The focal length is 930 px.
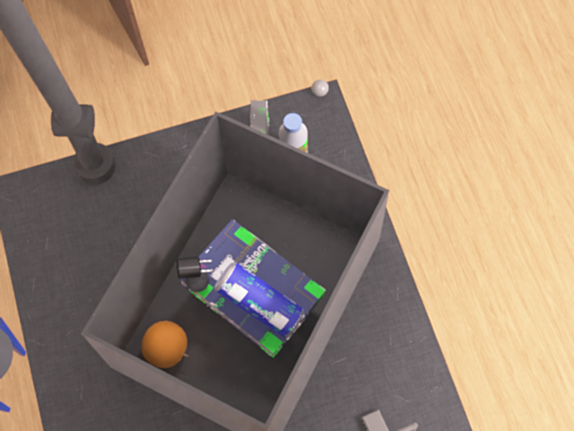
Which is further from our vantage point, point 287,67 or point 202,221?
point 287,67

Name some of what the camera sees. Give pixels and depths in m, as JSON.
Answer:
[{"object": "charger", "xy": [190, 268], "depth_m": 1.417}]

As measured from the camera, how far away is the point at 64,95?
138.3 centimetres

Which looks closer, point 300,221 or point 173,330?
point 173,330

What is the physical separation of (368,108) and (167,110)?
56.6 centimetres

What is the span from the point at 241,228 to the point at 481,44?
56.32 inches

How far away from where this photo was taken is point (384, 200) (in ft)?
4.584

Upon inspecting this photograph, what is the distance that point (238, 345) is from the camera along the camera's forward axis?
1540 millimetres

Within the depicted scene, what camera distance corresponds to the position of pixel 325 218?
162.1 centimetres

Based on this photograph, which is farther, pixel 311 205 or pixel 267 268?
pixel 311 205

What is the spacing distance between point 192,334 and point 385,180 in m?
1.109

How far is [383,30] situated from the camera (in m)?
2.707

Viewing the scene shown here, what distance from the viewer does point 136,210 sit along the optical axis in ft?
5.368

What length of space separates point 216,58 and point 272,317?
56.42 inches

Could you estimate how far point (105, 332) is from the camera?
1.410 meters

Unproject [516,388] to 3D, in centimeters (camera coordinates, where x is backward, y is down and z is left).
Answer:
(-231.3, 43.0, -57.0)

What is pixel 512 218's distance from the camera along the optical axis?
8.143 ft

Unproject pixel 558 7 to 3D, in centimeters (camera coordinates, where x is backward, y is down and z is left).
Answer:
(-272.7, -60.9, -79.6)
